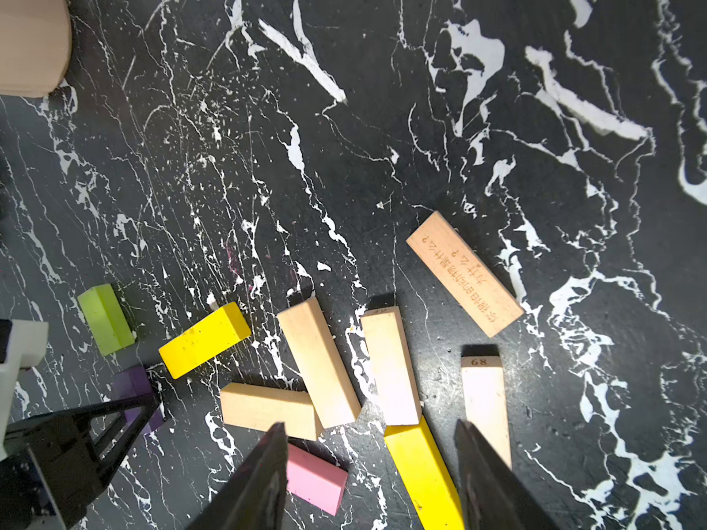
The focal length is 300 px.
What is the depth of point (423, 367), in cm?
20.9
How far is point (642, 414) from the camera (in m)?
0.173
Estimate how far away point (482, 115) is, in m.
0.172
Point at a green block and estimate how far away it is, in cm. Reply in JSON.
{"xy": [99, 304], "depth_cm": 27.8}
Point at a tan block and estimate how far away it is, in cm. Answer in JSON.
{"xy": [382, 321], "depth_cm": 19.7}
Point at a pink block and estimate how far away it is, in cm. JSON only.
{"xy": [317, 479], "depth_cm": 23.5}
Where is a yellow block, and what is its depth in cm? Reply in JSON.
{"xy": [223, 328], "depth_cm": 23.9}
